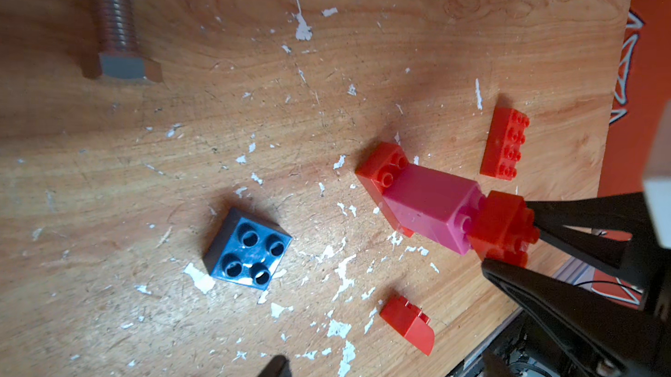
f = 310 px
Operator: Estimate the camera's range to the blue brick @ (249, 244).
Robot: Roughly 15.9 centimeters.
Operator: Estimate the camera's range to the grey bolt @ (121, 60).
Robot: Roughly 11.3 centimeters.
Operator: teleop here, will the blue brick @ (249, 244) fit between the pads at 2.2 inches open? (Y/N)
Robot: Y
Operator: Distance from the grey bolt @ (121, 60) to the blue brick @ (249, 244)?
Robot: Straight line: 8.8 centimeters.
